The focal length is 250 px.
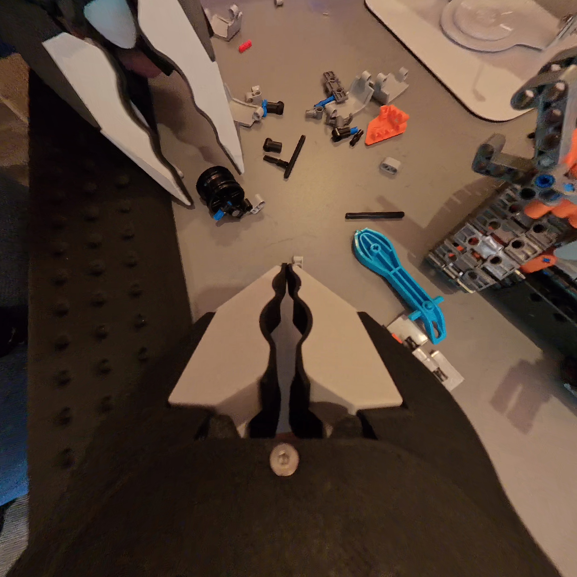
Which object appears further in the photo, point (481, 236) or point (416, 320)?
point (416, 320)

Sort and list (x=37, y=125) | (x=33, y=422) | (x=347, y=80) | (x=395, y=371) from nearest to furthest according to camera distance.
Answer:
(x=395, y=371)
(x=33, y=422)
(x=37, y=125)
(x=347, y=80)

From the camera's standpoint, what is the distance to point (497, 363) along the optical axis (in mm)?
169

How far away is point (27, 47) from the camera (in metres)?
0.128

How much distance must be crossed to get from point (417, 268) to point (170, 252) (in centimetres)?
18.4

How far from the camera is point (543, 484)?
0.488 ft

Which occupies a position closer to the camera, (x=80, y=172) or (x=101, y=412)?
(x=101, y=412)

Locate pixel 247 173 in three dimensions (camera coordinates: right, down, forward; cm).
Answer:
(-3.5, -9.9, 21.4)

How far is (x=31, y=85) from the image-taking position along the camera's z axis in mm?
212

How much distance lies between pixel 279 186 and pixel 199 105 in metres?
0.079

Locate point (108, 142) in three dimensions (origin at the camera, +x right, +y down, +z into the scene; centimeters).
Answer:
(-14.2, -11.5, 19.5)

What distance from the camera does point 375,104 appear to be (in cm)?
23.8

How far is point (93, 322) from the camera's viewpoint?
6.10 inches

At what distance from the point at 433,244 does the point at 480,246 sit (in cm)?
4.9

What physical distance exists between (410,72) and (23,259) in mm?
374

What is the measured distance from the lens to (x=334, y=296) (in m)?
0.104

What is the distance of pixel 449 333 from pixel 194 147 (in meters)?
0.258

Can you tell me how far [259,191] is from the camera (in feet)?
0.685

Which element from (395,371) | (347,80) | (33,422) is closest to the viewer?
(395,371)

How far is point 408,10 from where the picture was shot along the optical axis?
0.273 meters

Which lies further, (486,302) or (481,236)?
(486,302)

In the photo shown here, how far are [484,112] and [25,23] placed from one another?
335 mm

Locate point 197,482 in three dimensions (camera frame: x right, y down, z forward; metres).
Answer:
(-0.017, 0.036, 0.046)
